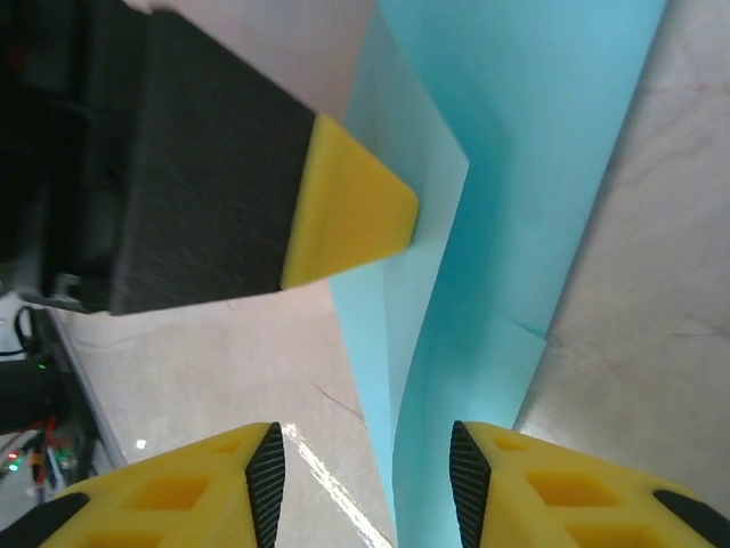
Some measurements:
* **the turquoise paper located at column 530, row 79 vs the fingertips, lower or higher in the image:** higher
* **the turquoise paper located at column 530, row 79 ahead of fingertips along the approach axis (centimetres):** 6
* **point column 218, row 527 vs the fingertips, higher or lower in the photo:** lower
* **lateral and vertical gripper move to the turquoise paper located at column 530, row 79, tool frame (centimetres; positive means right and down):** [4, -7]
